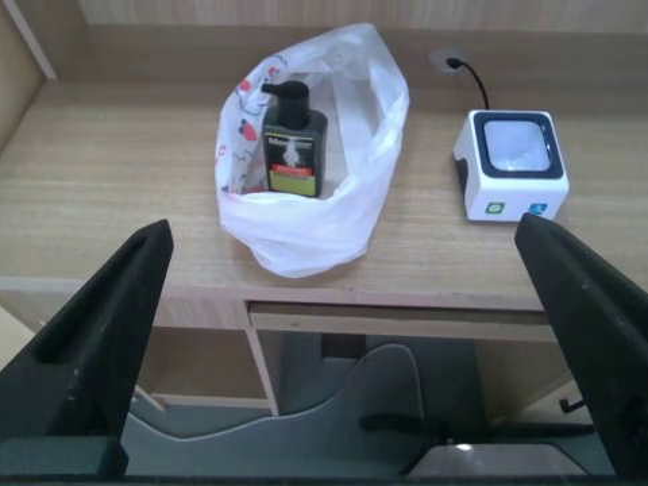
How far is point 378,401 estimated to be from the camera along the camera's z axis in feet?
3.503

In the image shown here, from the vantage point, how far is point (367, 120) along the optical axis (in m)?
0.573

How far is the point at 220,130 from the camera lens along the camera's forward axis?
47.0 centimetres

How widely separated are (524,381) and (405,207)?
575 mm

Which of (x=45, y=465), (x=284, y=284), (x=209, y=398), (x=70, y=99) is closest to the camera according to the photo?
(x=45, y=465)

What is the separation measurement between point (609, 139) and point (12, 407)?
2.218 feet

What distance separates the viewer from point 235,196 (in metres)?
0.385

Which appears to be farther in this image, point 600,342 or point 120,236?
point 120,236

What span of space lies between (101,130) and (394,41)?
0.441 meters

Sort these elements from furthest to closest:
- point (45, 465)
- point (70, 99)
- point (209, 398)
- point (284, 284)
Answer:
point (209, 398) → point (70, 99) → point (284, 284) → point (45, 465)

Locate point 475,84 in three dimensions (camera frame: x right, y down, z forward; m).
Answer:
(0.207, -0.218, 0.643)

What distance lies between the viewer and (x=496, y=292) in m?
0.455

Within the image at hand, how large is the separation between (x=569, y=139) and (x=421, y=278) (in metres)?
0.294

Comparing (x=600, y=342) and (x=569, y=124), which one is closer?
(x=600, y=342)

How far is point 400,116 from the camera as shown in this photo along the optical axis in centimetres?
53.1

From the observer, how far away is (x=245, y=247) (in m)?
0.470

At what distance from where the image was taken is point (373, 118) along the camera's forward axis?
0.573m

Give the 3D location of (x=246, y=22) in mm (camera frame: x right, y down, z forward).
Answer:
(-122, -339, 698)

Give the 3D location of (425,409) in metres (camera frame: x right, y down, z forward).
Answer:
(0.233, 0.388, 1.062)

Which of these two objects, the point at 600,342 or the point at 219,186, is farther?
the point at 219,186

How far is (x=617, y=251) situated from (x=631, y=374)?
0.475 meters

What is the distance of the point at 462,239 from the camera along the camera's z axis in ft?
1.608

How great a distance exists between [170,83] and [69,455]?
0.641 metres
